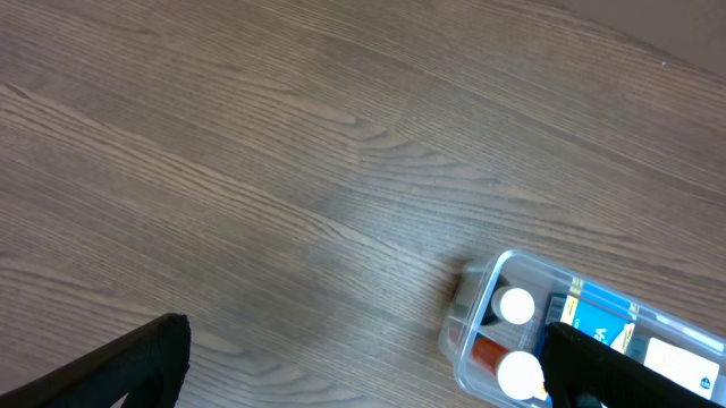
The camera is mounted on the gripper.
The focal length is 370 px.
What's the horizontal offset of the white cap at (513, 302) from the tool tip in this view? Answer: Right 124 millimeters
How much farther forward along the gripper's pointing direction is the white cap at (513, 302) than the fingertips? Answer: Approximately 168 millimeters
